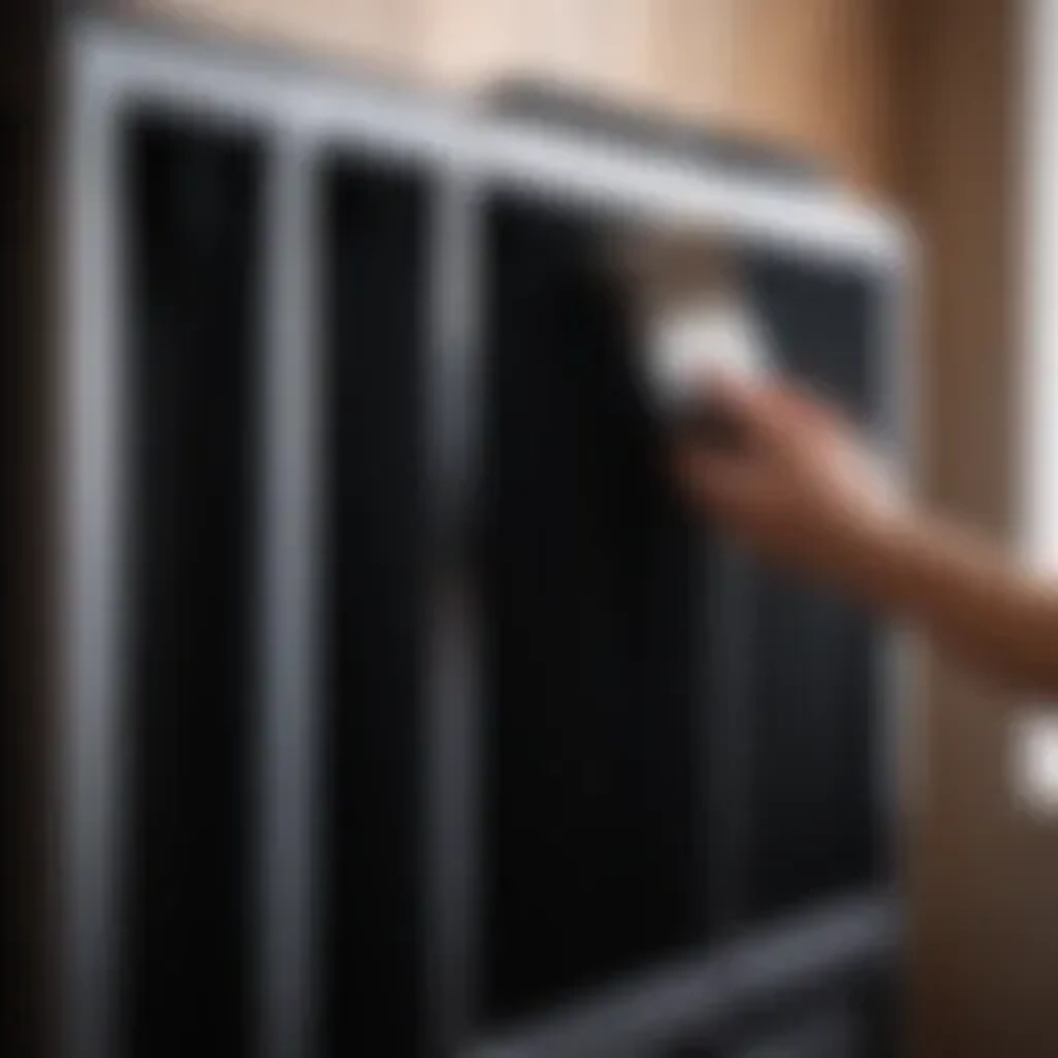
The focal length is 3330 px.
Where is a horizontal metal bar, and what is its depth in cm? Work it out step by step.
Pixel: (476, 141)
Endpoints: (73, 42), (904, 246)
Size in pixels = sqrt((904 - 73)^2 + (246 - 42)^2) = 856 px
True size: about 57.0 cm
Distance from the camera = focal length * true size / size in pixels = 3330 * 57.0 / 856 = 221.7 cm
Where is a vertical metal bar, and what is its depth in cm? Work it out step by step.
Pixel: (901, 643)
Endpoints: (895, 866), (908, 259)
Size in pixels = sqrt((908 - 895)^2 + (866 - 259)^2) = 607 px
True size: about 50.6 cm
Distance from the camera = focal length * true size / size in pixels = 3330 * 50.6 / 607 = 277.6 cm
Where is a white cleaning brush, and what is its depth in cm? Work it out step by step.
Pixel: (691, 327)
Endpoints: (668, 236), (720, 439)
Size in pixels = sqrt((720 - 668)^2 + (439 - 236)^2) = 210 px
True size: about 15.1 cm
Distance from the camera = focal length * true size / size in pixels = 3330 * 15.1 / 210 = 239.4 cm
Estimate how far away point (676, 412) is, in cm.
239.7
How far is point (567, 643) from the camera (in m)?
2.34
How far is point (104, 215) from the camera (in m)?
1.94
